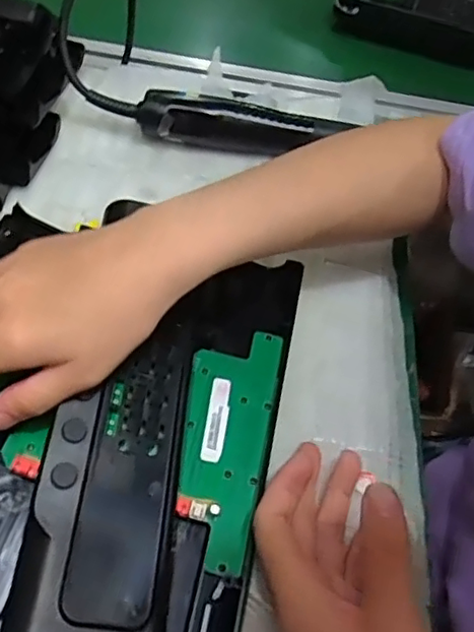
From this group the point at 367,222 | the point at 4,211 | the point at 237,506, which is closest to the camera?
the point at 237,506

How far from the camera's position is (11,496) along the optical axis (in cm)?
32.4

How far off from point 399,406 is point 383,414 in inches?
0.49

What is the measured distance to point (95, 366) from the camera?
305mm

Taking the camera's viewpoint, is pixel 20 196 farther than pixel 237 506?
Yes

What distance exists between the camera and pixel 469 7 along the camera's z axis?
672mm

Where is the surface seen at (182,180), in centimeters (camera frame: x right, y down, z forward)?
(-4.2, -10.4, 46.4)

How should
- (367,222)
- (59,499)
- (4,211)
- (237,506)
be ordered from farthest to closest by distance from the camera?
1. (4,211)
2. (367,222)
3. (237,506)
4. (59,499)

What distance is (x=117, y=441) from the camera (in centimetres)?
31.4

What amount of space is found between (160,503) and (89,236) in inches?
5.41

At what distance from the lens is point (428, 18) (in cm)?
55.3

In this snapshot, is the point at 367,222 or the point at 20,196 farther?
the point at 20,196

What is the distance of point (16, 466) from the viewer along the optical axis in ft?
1.067

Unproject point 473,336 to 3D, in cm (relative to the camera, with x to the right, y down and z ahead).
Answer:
(42.0, 3.5, 110.9)

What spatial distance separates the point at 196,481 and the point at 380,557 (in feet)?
0.360

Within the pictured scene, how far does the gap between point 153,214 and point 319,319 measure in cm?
14.5

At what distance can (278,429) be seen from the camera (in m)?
0.369

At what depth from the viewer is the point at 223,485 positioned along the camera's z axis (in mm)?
334

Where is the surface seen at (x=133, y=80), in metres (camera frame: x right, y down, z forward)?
(-0.091, -0.206, 0.521)

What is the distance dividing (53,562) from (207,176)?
0.954 ft

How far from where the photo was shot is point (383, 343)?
41.3cm

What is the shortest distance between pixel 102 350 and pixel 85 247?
0.171 feet

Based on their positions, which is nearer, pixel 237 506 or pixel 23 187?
pixel 237 506
